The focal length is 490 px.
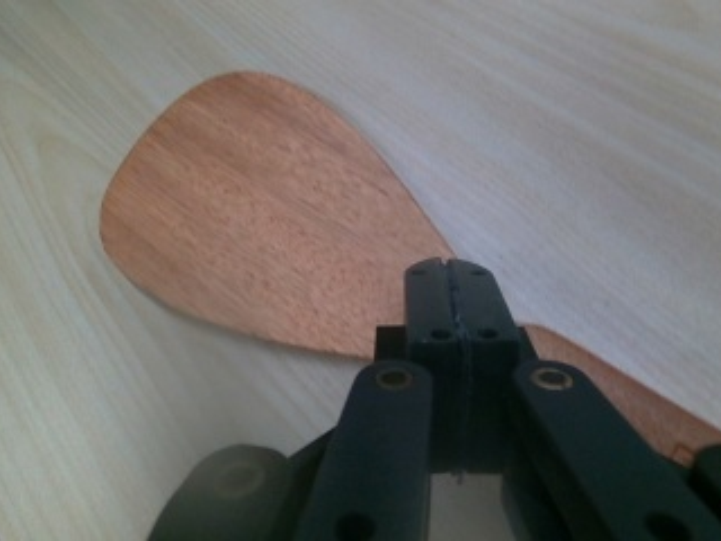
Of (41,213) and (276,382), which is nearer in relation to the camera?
(276,382)

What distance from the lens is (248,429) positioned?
0.428 ft

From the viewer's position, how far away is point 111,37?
0.642ft

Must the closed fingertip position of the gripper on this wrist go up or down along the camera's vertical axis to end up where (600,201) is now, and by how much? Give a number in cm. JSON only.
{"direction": "up", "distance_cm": 2.5}

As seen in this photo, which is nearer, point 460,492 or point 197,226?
point 460,492

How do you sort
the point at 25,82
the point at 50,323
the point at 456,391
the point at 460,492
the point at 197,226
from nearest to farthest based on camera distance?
the point at 456,391 < the point at 460,492 < the point at 197,226 < the point at 50,323 < the point at 25,82

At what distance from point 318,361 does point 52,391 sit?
8.5 cm

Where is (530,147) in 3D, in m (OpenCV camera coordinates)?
(0.049, -0.035, 0.137)

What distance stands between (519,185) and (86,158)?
0.15 meters

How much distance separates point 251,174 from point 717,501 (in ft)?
0.38

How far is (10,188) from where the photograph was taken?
182 mm

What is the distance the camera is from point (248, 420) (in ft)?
0.43

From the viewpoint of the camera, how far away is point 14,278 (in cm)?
16.7

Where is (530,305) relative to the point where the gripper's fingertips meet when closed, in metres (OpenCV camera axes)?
(0.025, 0.003, 0.011)

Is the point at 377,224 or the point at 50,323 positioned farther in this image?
the point at 50,323

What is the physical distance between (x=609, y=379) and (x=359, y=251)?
2.37 inches

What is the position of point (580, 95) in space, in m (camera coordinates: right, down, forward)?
(0.065, -0.052, 0.139)

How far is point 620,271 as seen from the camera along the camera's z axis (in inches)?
4.71

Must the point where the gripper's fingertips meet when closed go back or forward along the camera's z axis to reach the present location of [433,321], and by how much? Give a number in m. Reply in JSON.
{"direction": "back", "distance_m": 0.033}

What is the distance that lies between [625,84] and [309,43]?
4.07 inches

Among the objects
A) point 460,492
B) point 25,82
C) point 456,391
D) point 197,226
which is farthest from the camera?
point 25,82

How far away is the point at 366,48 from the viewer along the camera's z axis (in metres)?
0.16

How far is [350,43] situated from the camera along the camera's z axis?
0.17 metres

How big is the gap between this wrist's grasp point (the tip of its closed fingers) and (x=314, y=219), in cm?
3.6

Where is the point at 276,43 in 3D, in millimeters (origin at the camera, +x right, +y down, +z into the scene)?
(-29, -79, 174)

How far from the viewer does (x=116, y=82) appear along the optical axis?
18.6 cm

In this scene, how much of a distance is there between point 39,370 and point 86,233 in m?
0.04
